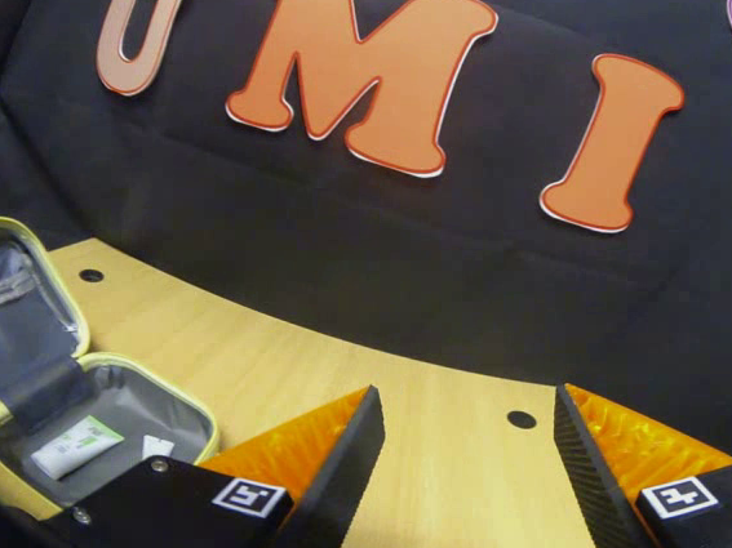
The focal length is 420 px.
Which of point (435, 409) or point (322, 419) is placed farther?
point (435, 409)

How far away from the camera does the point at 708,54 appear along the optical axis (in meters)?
0.382

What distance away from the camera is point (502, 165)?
54.1 cm

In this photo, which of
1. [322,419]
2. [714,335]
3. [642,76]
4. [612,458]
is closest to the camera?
[612,458]

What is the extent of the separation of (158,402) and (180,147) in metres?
0.469

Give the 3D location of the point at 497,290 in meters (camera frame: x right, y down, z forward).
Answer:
(0.203, 0.033, 0.626)

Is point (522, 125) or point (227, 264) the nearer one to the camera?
point (522, 125)

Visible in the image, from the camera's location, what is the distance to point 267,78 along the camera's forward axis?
1.848ft

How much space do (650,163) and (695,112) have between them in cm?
12.5

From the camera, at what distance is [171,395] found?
43.8cm

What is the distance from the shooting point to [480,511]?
0.427 meters

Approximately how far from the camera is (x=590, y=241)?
21.84 inches

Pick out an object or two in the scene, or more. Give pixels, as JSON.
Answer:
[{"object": "suitcase", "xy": [23, 353]}]

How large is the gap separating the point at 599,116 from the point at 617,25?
0.169 meters

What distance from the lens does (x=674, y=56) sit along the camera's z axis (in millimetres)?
402

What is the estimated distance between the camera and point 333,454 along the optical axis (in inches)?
4.51

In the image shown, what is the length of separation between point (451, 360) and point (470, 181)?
35.5cm

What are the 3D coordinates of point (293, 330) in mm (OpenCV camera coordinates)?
(-135, 119, 749)
